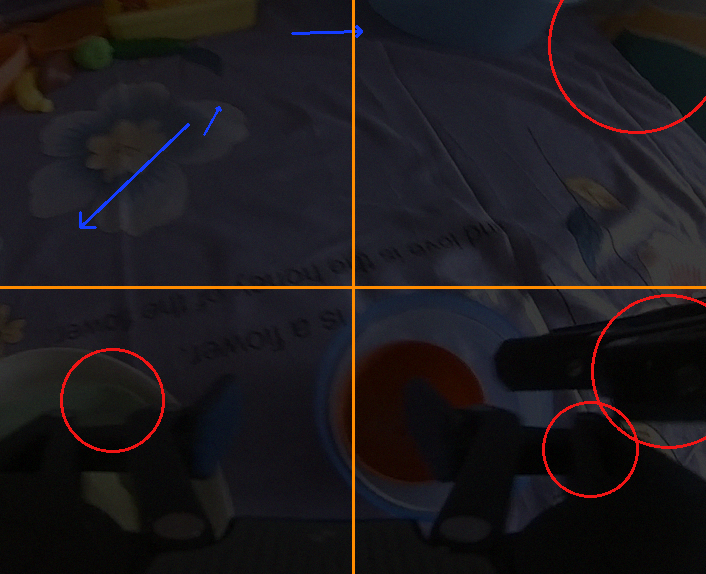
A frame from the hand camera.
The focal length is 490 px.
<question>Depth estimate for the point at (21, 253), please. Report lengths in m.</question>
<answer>0.267 m</answer>
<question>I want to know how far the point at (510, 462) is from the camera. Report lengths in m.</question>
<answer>0.081 m</answer>
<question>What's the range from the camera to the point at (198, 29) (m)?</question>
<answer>0.398 m</answer>
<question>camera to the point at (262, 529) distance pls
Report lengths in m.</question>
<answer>0.061 m</answer>
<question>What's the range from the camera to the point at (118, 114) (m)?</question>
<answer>0.342 m</answer>
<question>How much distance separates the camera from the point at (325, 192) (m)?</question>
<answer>0.315 m</answer>
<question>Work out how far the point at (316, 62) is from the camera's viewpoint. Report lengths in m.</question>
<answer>0.397 m</answer>
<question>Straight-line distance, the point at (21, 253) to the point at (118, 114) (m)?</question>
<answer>0.143 m</answer>
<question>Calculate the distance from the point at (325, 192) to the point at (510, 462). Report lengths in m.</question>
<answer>0.256 m</answer>
